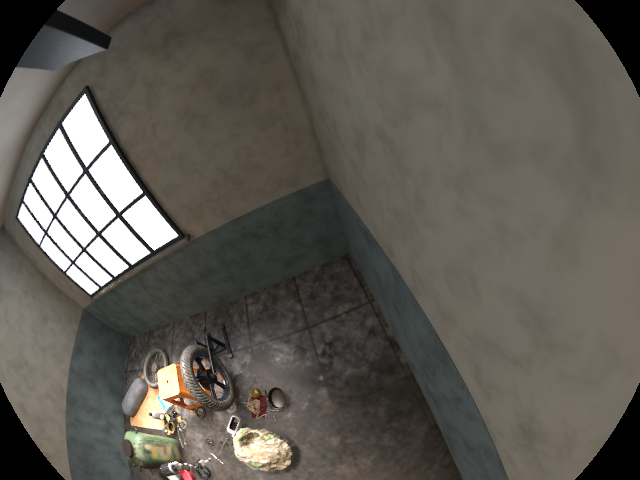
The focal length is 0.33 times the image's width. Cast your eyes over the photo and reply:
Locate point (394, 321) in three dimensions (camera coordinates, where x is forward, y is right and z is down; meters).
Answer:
(1.348, 0.525, 0.574)

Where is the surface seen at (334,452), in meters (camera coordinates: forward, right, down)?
(1.004, 0.109, 1.591)

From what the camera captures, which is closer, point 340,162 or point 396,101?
point 396,101

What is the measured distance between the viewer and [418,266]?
0.67 meters

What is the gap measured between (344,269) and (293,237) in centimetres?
64.0

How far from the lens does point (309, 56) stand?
0.69 meters

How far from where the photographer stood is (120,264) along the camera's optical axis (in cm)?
142.1

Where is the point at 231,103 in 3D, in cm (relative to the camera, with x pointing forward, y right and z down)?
(103.2, -54.5, -84.1)

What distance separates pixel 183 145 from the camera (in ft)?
3.57

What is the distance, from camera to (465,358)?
48.4 centimetres

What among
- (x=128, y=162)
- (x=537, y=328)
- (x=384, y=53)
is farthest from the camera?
(x=128, y=162)

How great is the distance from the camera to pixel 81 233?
41.21 inches

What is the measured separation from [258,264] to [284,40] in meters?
1.87

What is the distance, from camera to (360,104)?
551mm

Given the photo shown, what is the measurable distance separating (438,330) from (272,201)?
139.8cm

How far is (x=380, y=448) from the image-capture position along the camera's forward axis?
951mm

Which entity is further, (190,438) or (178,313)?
(178,313)

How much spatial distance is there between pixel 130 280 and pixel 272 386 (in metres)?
1.82

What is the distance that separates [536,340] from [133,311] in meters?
3.37

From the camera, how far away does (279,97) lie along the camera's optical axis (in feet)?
3.61

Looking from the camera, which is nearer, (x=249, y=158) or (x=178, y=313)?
(x=249, y=158)

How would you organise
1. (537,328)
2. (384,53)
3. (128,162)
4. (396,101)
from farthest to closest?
1. (128,162)
2. (396,101)
3. (384,53)
4. (537,328)

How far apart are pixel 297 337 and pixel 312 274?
694mm
